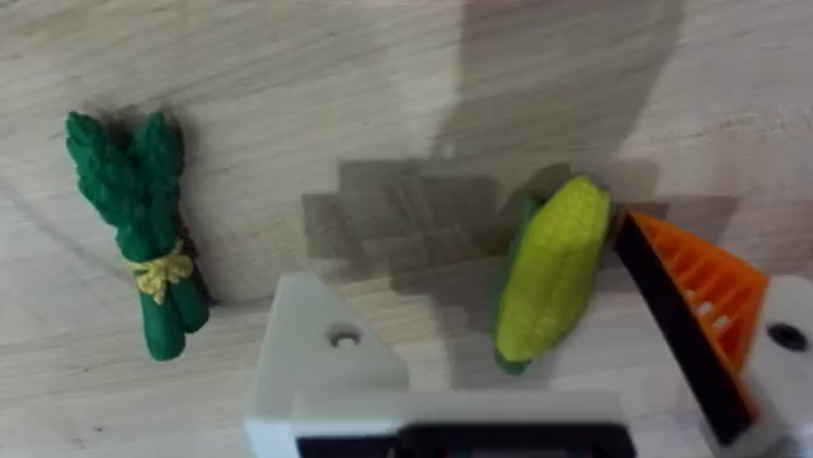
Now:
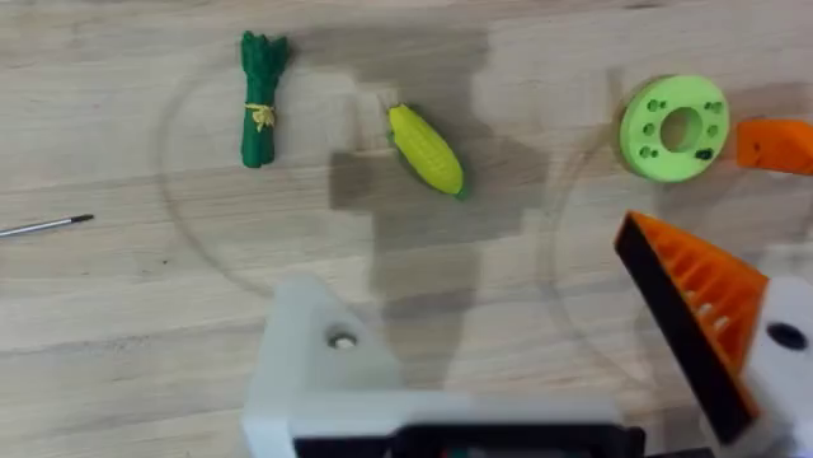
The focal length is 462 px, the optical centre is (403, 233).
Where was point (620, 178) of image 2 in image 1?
out of view
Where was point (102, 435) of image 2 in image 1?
out of view
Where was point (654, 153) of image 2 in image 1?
out of view
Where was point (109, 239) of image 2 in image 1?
out of view
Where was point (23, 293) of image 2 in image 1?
out of view
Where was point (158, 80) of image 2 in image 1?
out of view
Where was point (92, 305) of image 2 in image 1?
out of view
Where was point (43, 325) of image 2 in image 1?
out of view
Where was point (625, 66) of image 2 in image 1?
out of view
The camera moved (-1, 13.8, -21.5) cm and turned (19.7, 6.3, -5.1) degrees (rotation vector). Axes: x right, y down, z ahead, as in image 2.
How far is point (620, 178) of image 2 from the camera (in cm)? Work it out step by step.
Match in image 1: out of view, so can't triangulate
Depth ≈ 42.3 cm
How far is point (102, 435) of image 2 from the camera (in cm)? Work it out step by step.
Match in image 1: out of view, so can't triangulate
Depth ≈ 42.0 cm
